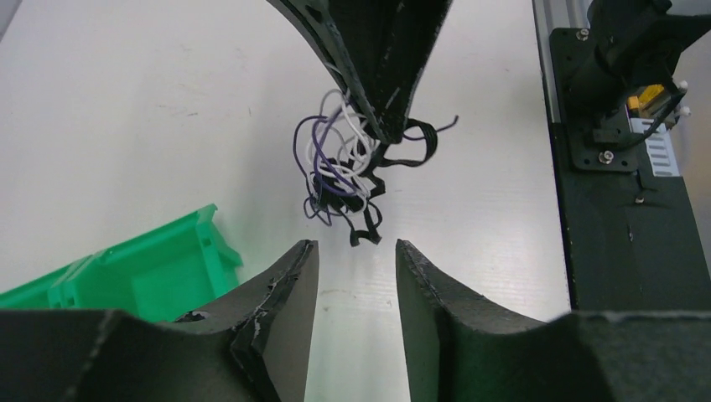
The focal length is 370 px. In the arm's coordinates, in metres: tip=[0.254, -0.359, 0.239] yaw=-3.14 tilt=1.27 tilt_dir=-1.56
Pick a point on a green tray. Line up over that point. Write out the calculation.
Green tray: pixel (161, 274)
Spot straight below the gripper: (366, 309)
Offset right in the picture ≈ -0.206 m
Offset up in the picture ≈ 0.031 m
Picture right, in the arm's axes = (cos(yaw), sin(yaw)) = (cos(-3.14), sin(-3.14)) = (-1.000, -0.002)
Picture up, in the arm's axes = (-sin(yaw), cos(yaw)) = (0.002, -1.000)
Move = offset right × picture right + offset up × picture up = -0.206 × (-1.000, -0.002) + 0.031 × (0.002, -1.000) = (0.206, -0.031) m
New position = tip + move = (0.254, -0.359) + (0.206, -0.031) = (0.460, -0.390) m
Length of the move = √(0.206² + (-0.031)²) = 0.208 m
Lined up to begin with (within 0.02 m)? 0.208 ≥ 0.02, so no
